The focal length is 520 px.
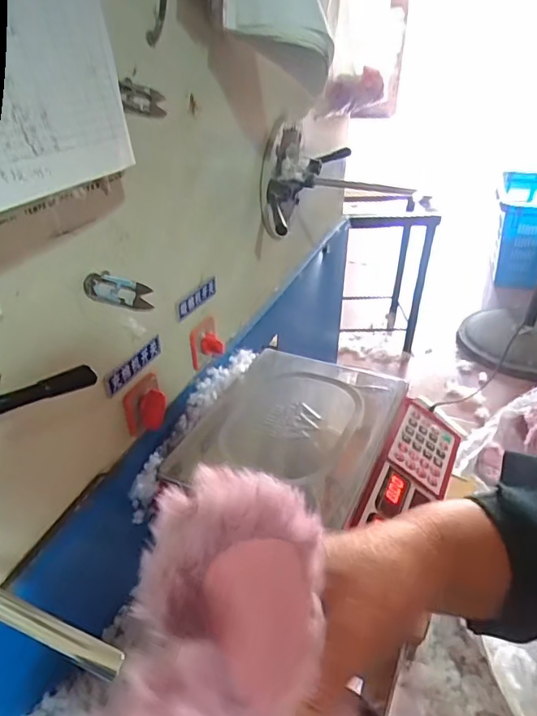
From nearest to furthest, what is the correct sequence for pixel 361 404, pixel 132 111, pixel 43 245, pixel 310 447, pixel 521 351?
1. pixel 43 245
2. pixel 132 111
3. pixel 310 447
4. pixel 361 404
5. pixel 521 351

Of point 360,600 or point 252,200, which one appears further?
point 252,200

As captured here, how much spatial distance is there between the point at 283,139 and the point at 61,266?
49.0cm

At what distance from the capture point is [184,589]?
0.157 metres

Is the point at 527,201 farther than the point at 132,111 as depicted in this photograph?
Yes

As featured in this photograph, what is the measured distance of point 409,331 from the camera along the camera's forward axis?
1.768 meters

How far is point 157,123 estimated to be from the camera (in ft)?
1.744

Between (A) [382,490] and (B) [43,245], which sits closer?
(B) [43,245]

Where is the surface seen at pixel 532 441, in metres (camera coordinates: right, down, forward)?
(0.624, 0.198, 1.241)

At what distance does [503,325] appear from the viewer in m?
1.787

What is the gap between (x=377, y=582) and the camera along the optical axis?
223 mm

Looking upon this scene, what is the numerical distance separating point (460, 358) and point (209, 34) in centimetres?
140.0

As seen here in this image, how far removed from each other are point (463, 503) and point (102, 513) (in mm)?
565

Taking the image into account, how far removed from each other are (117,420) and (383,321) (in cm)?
160.1

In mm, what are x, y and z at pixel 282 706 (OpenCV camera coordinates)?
(5, 123, 182)

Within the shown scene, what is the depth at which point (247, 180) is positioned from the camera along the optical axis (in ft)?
2.535

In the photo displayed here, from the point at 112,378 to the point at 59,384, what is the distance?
15.4 cm

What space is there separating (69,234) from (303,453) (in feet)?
1.159

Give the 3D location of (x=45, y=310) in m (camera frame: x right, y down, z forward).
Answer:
(-0.195, -0.042, 0.448)

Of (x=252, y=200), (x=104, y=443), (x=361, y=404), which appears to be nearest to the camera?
(x=104, y=443)

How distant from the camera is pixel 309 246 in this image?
108.2 cm

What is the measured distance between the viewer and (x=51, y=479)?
49.8cm

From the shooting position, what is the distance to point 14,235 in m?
0.402
